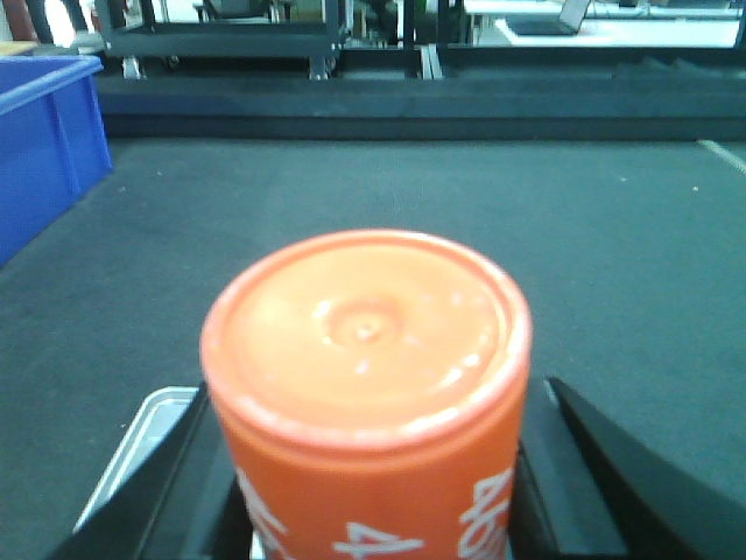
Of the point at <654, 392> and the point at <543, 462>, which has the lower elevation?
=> the point at <654, 392>
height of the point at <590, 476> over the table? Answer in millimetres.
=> 275 mm
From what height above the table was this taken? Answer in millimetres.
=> 344 mm
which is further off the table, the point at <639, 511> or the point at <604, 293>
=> the point at <639, 511>
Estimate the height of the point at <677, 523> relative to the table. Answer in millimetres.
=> 286 mm
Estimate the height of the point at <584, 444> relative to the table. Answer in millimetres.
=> 276 mm
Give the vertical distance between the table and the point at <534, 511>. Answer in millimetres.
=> 276 mm
